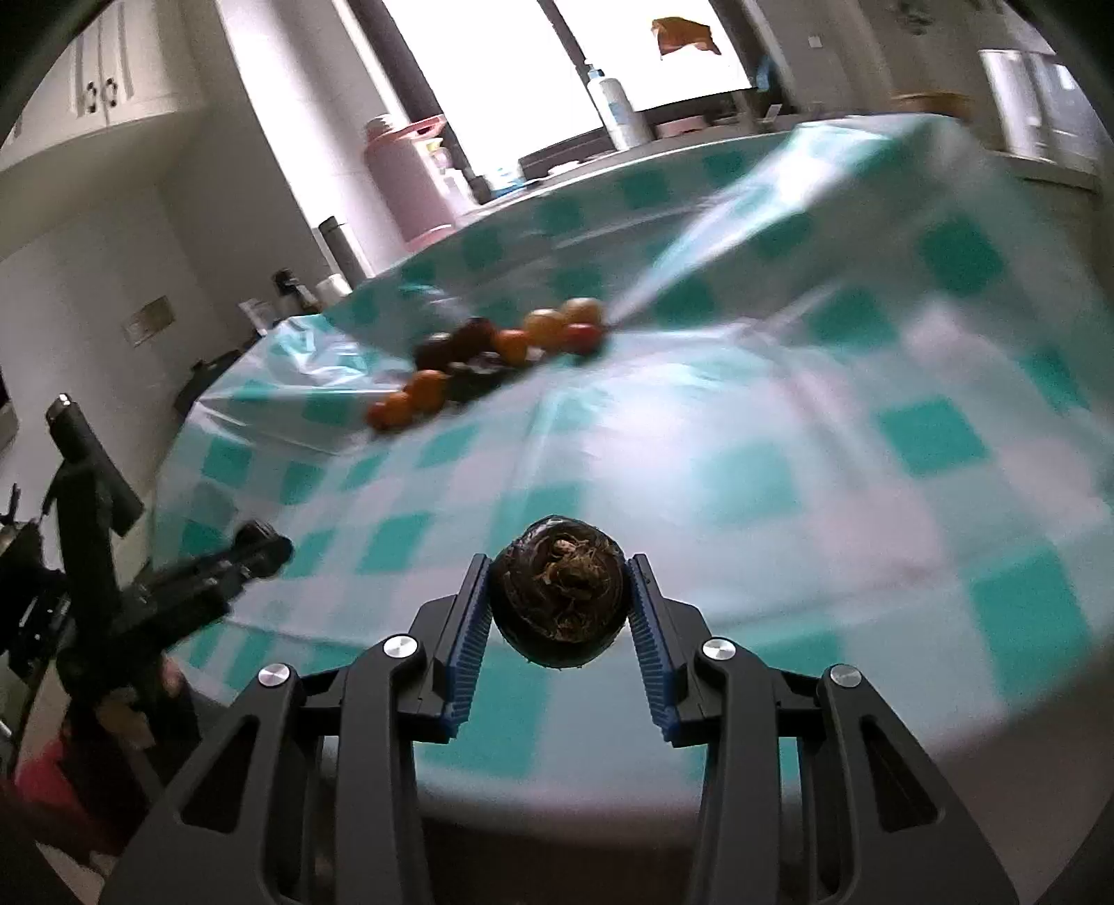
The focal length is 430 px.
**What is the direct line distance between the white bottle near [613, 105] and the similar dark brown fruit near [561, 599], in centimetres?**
Approximately 118.6 centimetres

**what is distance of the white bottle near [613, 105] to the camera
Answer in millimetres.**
Approximately 807 millimetres

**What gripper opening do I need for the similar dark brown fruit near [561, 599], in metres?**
Approximately 0.037 metres

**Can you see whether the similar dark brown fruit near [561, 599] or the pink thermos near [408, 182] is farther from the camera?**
The pink thermos

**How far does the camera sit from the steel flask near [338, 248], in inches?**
Approximately 29.0 inches

